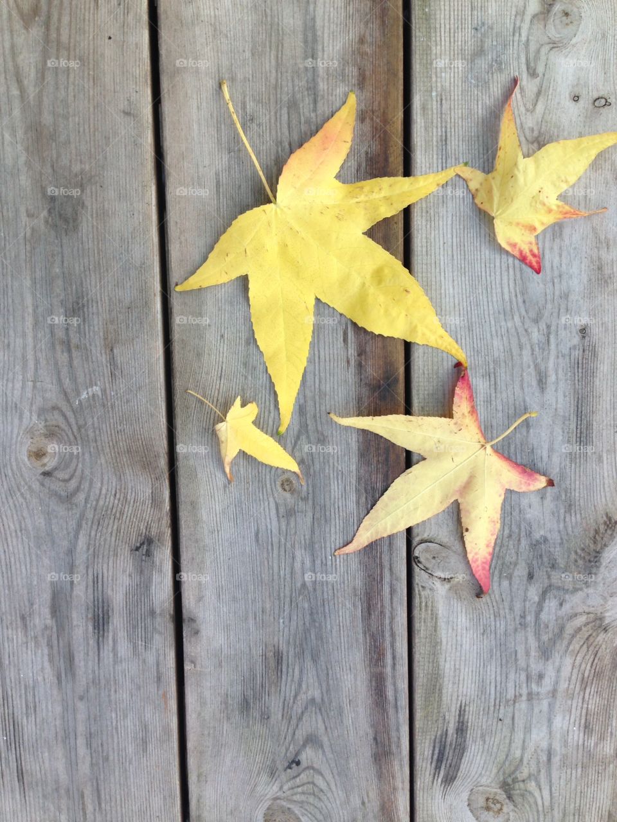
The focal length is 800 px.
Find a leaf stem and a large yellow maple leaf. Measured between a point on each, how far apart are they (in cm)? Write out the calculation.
Leaf stem: pixel (245, 139), depth ≈ 43.0 cm
Large yellow maple leaf: pixel (322, 255), depth ≈ 40.9 cm
Difference in the image plane ≈ 7.8 cm
Depth difference = 43.0 − 40.9 = 2.1 cm
Total distance = √(difference in the image plane² + depth difference²) = √(7.8² + 2.1²) = 8.1 cm
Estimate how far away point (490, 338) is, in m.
0.445
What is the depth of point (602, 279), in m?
0.442
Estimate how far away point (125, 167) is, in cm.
43.4
